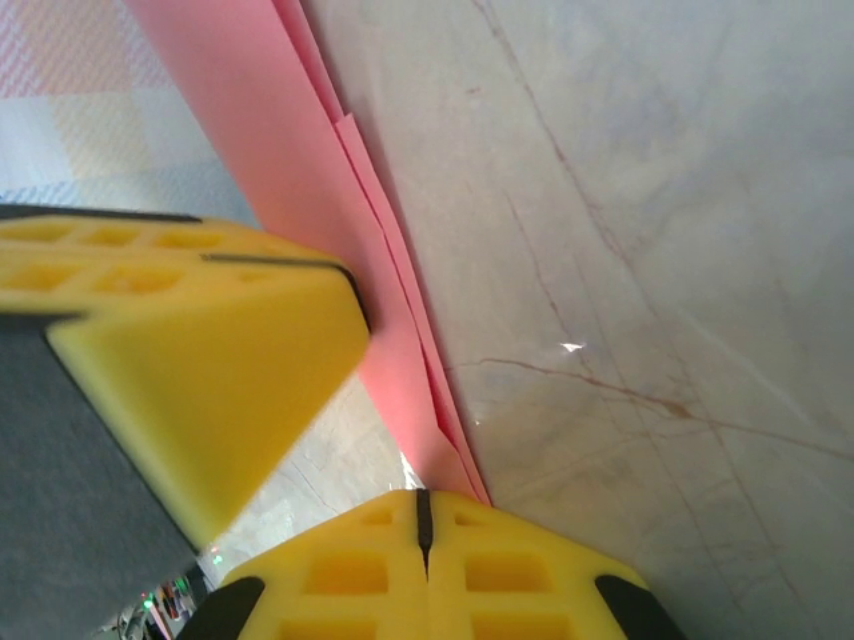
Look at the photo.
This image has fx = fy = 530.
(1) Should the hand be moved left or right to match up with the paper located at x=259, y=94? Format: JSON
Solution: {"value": "left"}
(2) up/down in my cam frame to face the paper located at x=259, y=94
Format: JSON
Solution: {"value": "up"}
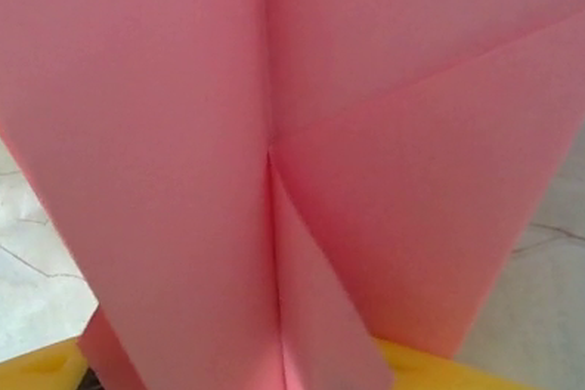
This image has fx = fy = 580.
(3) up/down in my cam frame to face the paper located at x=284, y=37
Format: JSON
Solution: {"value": "up"}
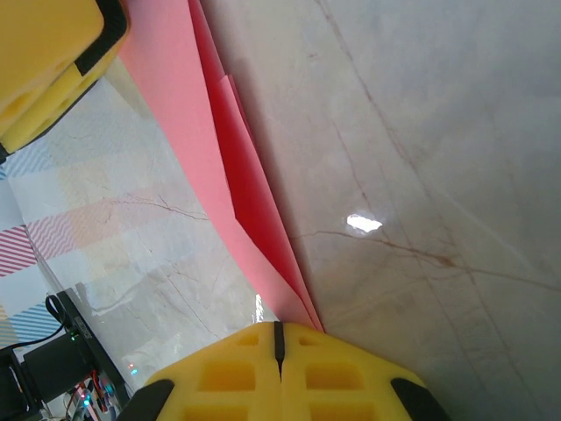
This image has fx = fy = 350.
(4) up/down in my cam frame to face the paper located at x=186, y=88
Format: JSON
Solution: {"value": "up"}
